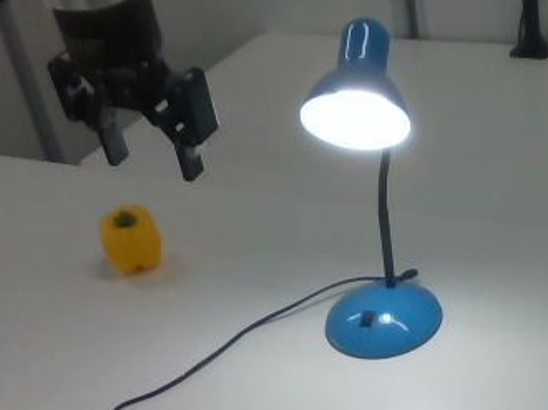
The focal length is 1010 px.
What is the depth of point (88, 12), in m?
0.766
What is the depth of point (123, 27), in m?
0.774
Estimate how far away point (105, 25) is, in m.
0.767
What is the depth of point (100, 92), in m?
0.832
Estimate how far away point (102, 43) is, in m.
0.775
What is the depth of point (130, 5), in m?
0.778
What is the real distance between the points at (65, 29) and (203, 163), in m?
0.160
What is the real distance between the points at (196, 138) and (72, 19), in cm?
13.2
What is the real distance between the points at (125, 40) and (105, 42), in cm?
1.5
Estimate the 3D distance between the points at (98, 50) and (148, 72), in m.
0.044
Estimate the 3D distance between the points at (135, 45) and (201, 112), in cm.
7.4
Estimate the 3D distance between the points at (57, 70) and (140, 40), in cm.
10.3
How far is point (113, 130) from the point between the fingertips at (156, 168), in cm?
5.0
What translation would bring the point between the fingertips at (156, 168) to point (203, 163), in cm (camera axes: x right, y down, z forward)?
4.7, -0.2, -2.5
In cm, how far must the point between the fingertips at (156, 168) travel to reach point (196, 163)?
5.5
